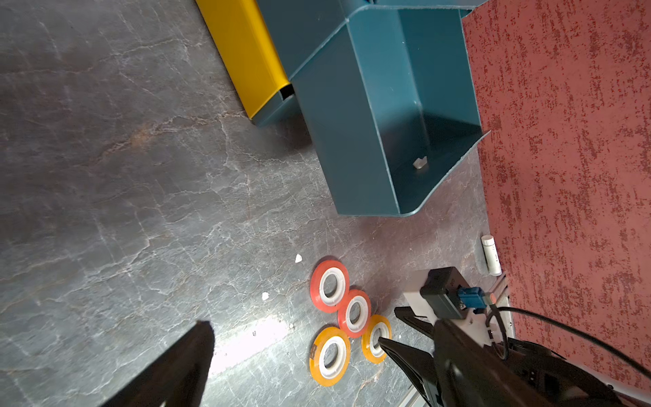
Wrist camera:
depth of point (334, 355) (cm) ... 26.6
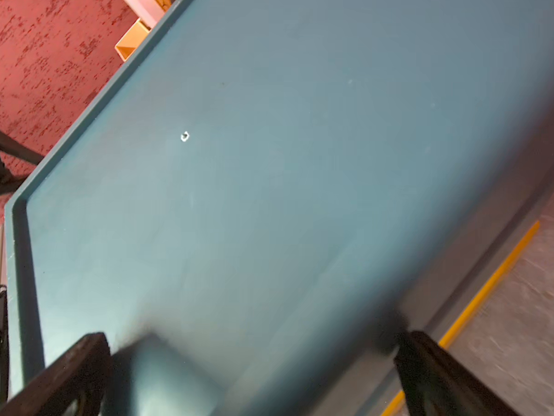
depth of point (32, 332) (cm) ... 11.8
